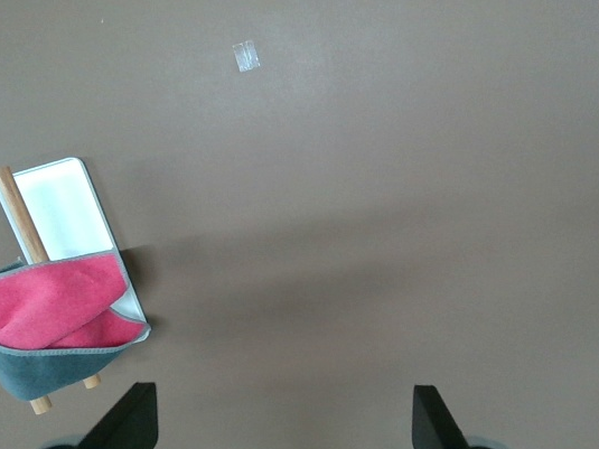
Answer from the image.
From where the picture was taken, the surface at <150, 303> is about 55.6 cm away.
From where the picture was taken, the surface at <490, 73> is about 49.8 cm away.
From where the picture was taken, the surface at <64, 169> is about 52.0 cm away.
